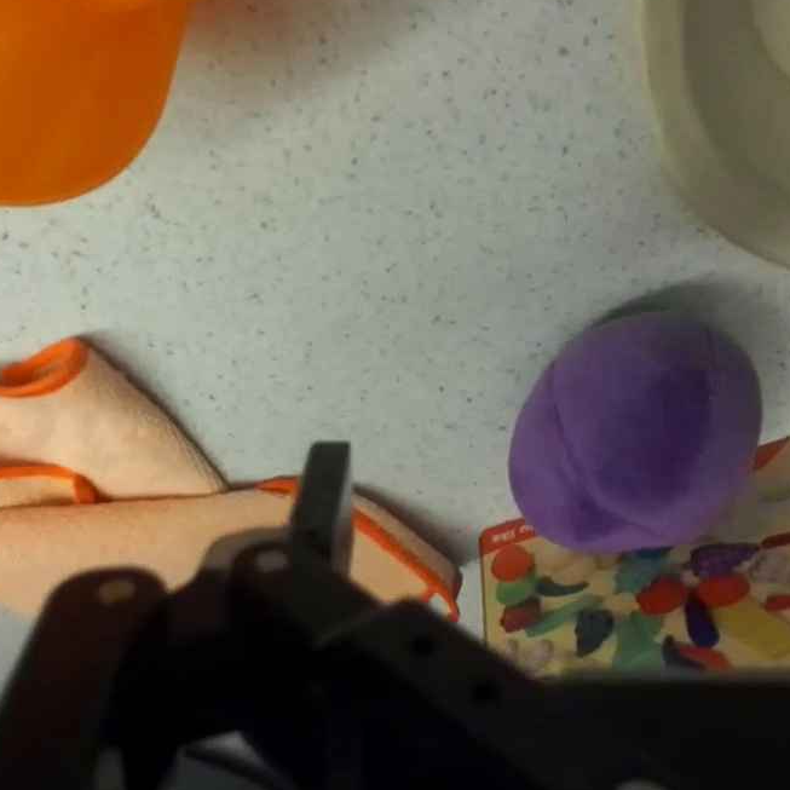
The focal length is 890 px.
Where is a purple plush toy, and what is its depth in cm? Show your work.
Pixel: (643, 410)
Edges: (608, 551), (665, 313)
Apparent span = sqrt((665 - 608)**2 + (551 - 313)**2) = 245 px
Physical span ~ 7.4 cm
Depth = focal length * physical span / apparent span = 890 * 7.4 / 245 = 26.9 cm
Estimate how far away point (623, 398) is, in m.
0.250
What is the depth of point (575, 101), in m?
0.244
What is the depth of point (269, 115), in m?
0.250
